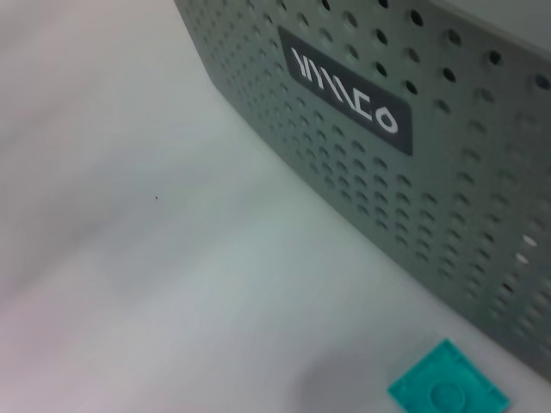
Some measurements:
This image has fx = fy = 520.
[request] Estimate depth: the block at <448, 392>. I need it in centimeters.
[reply] About 20.2 centimetres.
[request] Find the depth of the bin wall at <430, 197>. I need it in centimeters.
[reply] About 15.8 centimetres.
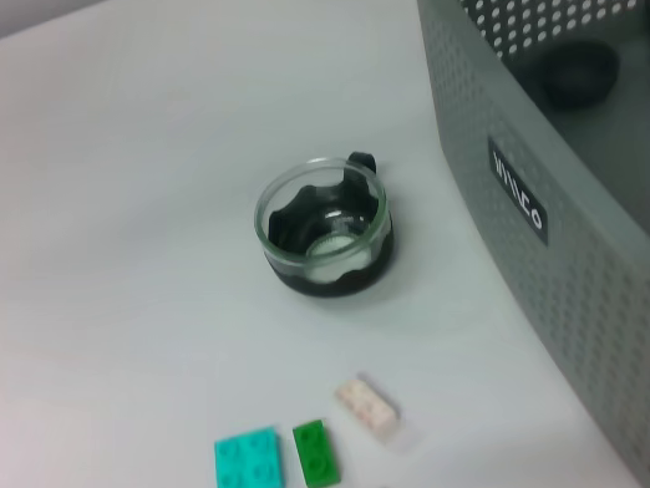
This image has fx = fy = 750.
[request] Estimate depth: the spot at pixel <477, 66>. I need it in centimeters.
[reply] About 29.5 centimetres.
[request] Find the depth of the white block at <366, 405>. I need it in centimeters.
[reply] About 38.2 centimetres.
